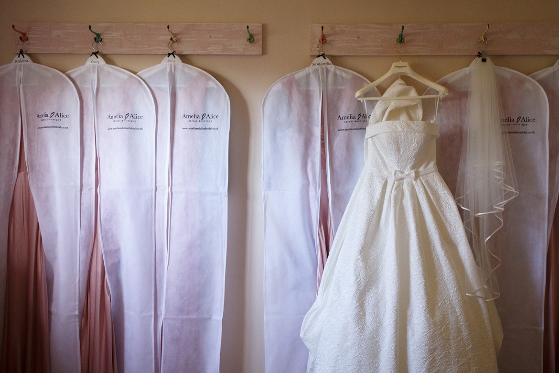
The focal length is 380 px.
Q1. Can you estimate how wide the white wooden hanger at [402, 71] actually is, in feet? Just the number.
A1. 1.4

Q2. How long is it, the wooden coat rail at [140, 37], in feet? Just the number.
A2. 4.0

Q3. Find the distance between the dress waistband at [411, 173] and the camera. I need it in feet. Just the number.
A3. 5.4

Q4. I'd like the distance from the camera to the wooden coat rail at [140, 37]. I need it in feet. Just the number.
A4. 6.2

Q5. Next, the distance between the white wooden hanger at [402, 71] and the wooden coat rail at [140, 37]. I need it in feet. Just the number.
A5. 4.2

